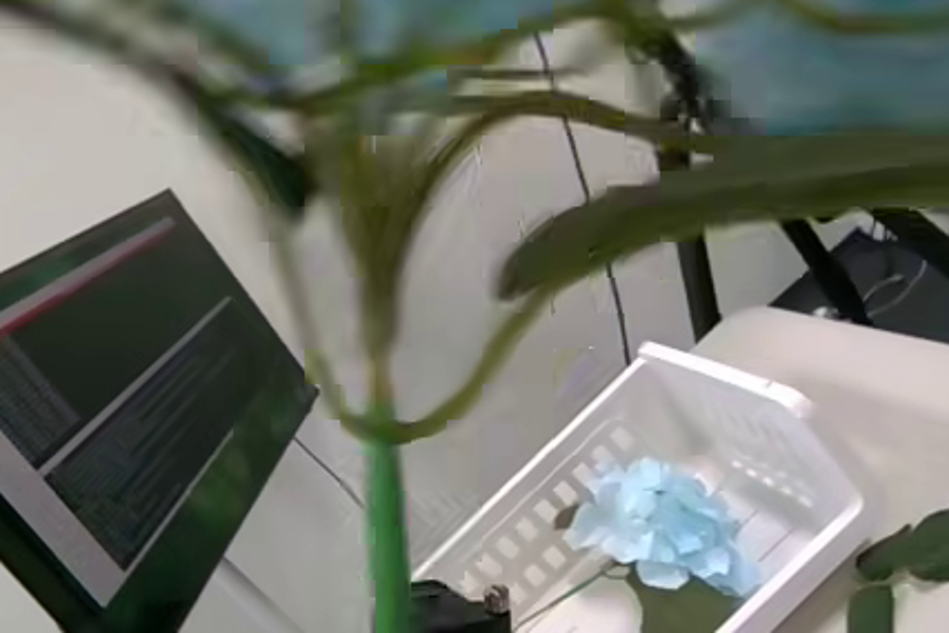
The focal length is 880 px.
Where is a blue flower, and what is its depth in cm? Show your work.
Pixel: (670, 529)
Edge pixels: (591, 490), (757, 575)
Span in the image = √((757 - 591)² + (575 - 490)²) = 186 px
True span ≈ 13.8 cm
Distance = focal length · true span / span in the image = 880 · 13.8 / 186 = 65.3 cm
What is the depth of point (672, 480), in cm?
67.7
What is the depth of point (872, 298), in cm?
221.1
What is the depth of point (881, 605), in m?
0.566
